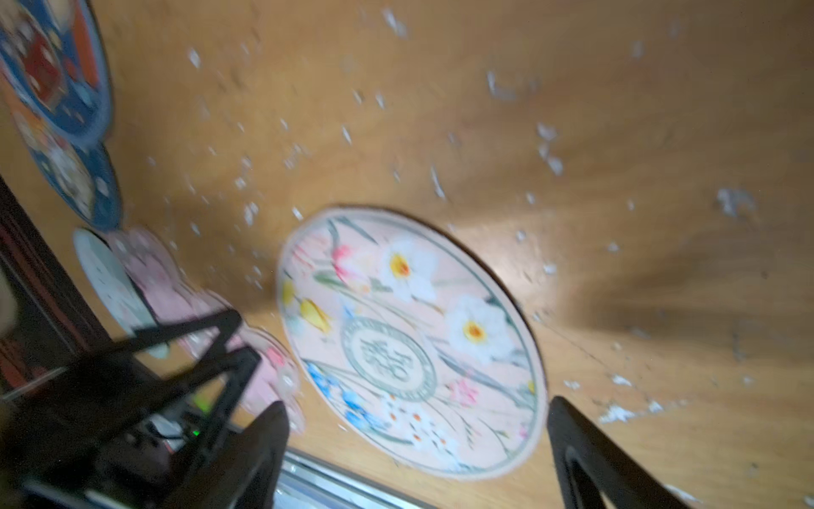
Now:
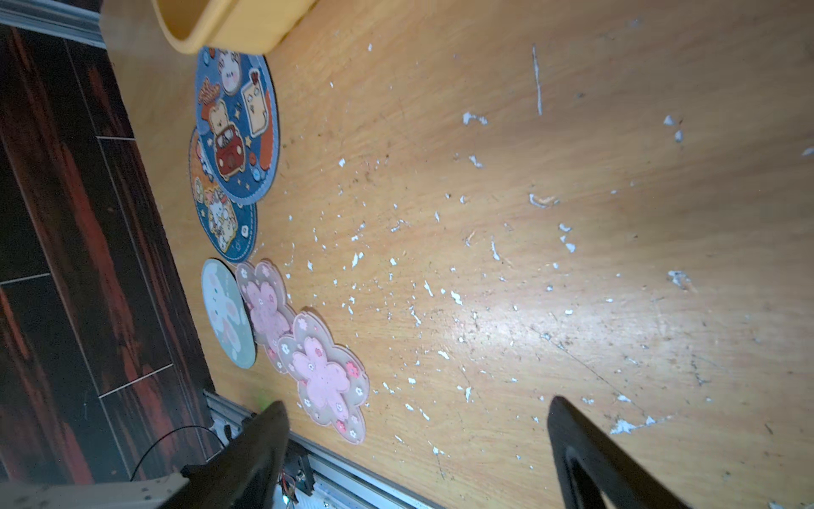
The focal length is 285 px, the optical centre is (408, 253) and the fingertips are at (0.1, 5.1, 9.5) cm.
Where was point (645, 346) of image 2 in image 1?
[661, 313]
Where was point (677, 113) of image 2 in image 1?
out of view
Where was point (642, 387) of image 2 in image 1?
[650, 367]
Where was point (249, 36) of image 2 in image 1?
out of view
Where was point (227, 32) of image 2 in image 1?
out of view
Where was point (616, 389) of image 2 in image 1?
[611, 370]
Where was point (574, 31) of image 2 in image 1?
out of view
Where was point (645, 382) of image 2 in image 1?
[655, 360]
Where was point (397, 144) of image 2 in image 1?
[268, 12]
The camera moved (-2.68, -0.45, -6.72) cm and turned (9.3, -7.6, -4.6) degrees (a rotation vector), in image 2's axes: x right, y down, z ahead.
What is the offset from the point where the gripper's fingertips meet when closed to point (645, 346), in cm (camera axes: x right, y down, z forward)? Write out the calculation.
Same point in image 1: (661, 313)
Lens distortion: small
Corrected for the turn = (661, 313) rotated by (-9.3, 7.6, 4.6) degrees = (749, 403)
Disparity in x = 749 − 645 = 104 px
Pixels from centre = 749 − 408 = 341 px
Depth = (focal length × move right − pixels from centre × move ahead) ÷ disparity = (285 × (-2.68) − 341 × (-6.72)) ÷ 104 = (-763.8 − (-2291.52)) ÷ 104 = 1527.72 ÷ 104 = 14.7 cm
Right of the camera ≈ 12.2 cm
Down from the camera ≈ 4.5 cm
Offset = (right, down, depth) − fingertips = (12.2, 4.5, 14.7) − (0.1, 5.1, 9.5) = (12.1, -0.6, 5.2) cm
Between the fingers? no
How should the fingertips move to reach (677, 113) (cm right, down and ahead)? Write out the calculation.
Same point in image 1: out of view, so can't triangulate
Depth ≈ 12.2 cm
Right of the camera ≈ 11.6 cm
Down from the camera ≈ -5.6 cm
Offset = (right, down, depth) − fingertips = (11.6, -5.6, 12.2) − (0.1, 5.1, 9.5) = (11.5, -10.7, 2.7) cm
Between the fingers? no
